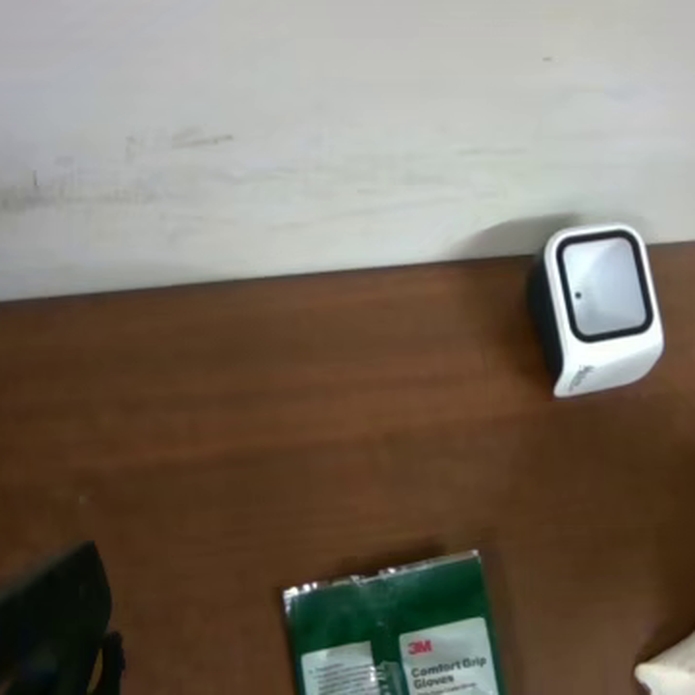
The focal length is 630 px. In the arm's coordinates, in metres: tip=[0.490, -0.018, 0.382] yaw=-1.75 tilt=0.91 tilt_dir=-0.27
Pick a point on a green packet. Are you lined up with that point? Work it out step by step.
Green packet: at (390, 630)
Spot straight below the gripper: (353, 632)
Error right in the picture ~ 0.025 m
Error up in the picture ~ 0.002 m
Picture right, in the arm's axes = (cos(yaw), sin(yaw)) = (cos(-1.75), sin(-1.75)) = (-0.178, -0.984)
Picture up, in the arm's axes = (-sin(yaw), cos(yaw)) = (0.984, -0.178)
Move = error right * picture right + error up * picture up = 0.025 * (-0.178, -0.984) + 0.002 * (0.984, -0.178) = (-0.002, -0.025) m
Goal = tip + move = (0.490, -0.018) + (-0.002, -0.025) = (0.488, -0.043) m
Length of the move = sqrt((-0.002)**2 + (-0.025)**2) = 0.025 m
Lined up (within 0.02 m)? 0.025 >= 0.02, so no
